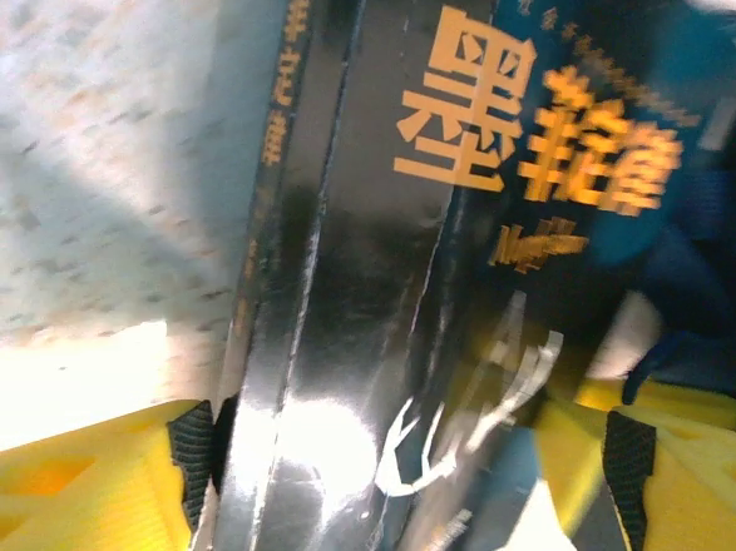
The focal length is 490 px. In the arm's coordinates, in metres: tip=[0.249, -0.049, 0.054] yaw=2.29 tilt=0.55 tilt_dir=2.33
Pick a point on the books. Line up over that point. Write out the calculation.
Books: at (376, 263)
Where the gripper would land: (383, 398)
Error right in the picture ≈ -0.001 m
Error up in the picture ≈ 0.031 m
Picture right, in the arm's axes = (cos(yaw), sin(yaw)) = (cos(2.29), sin(2.29)) = (-0.659, 0.752)
Picture up, in the arm's axes = (-sin(yaw), cos(yaw)) = (-0.752, -0.659)
Move = error right × picture right + error up × picture up = -0.001 × (-0.659, 0.752) + 0.031 × (-0.752, -0.659) = (-0.023, -0.021) m
New position = tip + move = (0.249, -0.049) + (-0.023, -0.021) = (0.226, -0.070) m
Distance to move = √((-0.023)² + (-0.021)²) = 0.031 m
Already lined up (within 0.02 m)? 0.031 ≥ 0.02, so no
